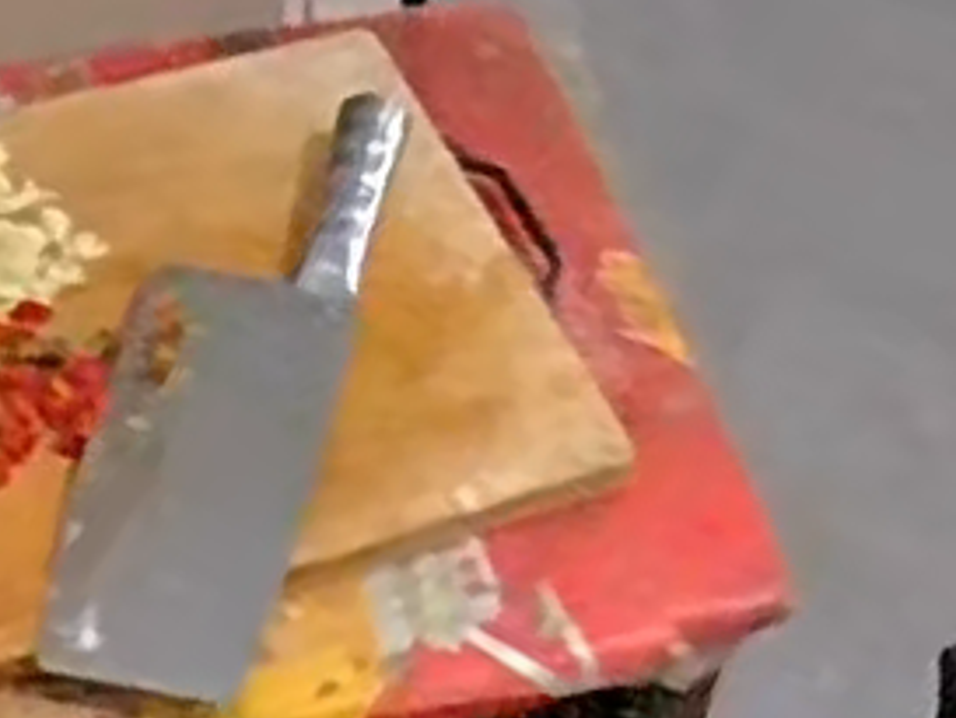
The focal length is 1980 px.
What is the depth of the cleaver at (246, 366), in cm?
83.9
